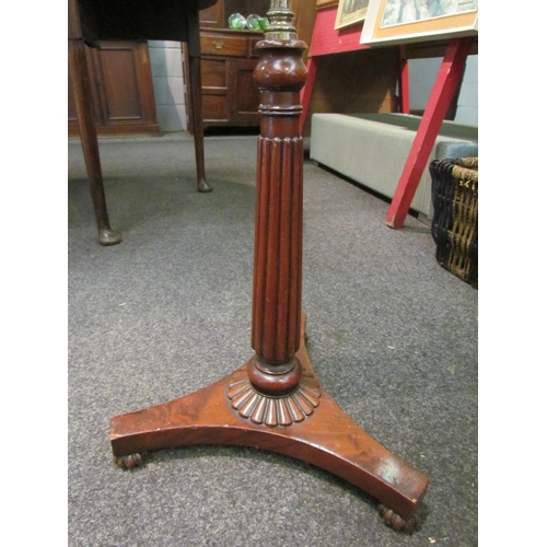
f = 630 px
**Which spans more at its longest, the fluted column shaft seen at [279, 216] or the carved paw foot seen at [399, 520]?
[A] the fluted column shaft [B] the carved paw foot**
A

**Between the fluted column shaft seen at [279, 216] and the wooden furniture leg seen at [90, 138], which is at greater depth?
[A] the fluted column shaft [B] the wooden furniture leg**
B

**Sanity check: how long is the triangular platform base seen at [277, 433] really?
[A] 10.1 inches [B] 34.3 inches [C] 5.5 inches [D] 18.6 inches**
D

